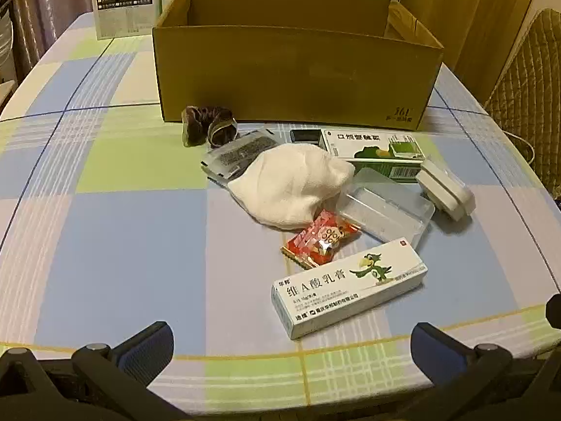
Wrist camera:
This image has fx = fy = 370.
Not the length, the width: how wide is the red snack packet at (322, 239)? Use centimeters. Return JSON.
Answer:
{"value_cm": 3.4}
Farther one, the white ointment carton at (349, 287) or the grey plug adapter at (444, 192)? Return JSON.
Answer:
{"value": "grey plug adapter"}
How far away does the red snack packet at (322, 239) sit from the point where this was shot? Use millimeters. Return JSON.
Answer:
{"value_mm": 317}
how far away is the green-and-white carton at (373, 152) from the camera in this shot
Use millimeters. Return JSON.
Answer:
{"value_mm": 378}
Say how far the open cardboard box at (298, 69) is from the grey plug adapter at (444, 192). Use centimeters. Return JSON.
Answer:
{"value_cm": 20.9}
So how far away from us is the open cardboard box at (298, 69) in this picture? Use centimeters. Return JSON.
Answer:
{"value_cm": 38.0}
